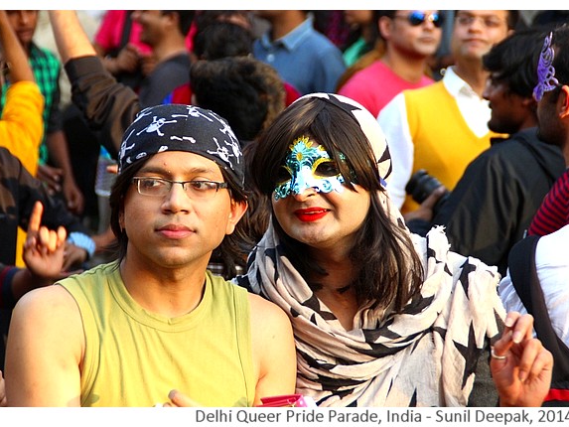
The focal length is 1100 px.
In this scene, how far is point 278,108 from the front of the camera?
5.23 metres

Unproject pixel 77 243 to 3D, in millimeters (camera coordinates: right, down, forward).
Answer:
(-955, 140, 5067)

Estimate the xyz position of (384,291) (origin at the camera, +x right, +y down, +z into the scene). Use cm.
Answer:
(31, 24, 343)

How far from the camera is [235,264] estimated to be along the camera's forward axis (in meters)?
4.06

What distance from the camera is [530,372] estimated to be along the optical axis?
3119mm

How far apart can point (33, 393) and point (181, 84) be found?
447 centimetres

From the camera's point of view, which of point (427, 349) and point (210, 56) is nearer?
point (427, 349)

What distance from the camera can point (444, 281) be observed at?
350 cm

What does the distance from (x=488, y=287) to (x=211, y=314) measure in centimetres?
92

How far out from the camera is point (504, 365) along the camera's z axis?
3132mm

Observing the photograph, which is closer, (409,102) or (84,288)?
(84,288)

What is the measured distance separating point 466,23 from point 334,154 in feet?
12.0

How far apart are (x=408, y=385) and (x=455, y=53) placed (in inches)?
144

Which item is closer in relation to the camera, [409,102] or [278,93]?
[278,93]

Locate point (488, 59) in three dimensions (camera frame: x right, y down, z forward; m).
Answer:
(1.04, -0.79, 5.59)

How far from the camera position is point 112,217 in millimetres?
3205

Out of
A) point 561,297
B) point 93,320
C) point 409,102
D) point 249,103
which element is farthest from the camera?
point 409,102

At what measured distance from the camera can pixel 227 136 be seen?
3149mm

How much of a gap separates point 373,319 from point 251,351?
0.52 m

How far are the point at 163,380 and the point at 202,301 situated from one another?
28 centimetres

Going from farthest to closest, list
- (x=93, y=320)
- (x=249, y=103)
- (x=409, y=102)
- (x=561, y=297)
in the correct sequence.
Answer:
(x=409, y=102) > (x=249, y=103) > (x=561, y=297) > (x=93, y=320)

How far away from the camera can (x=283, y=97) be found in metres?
5.30

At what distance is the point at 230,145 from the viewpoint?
10.3 ft
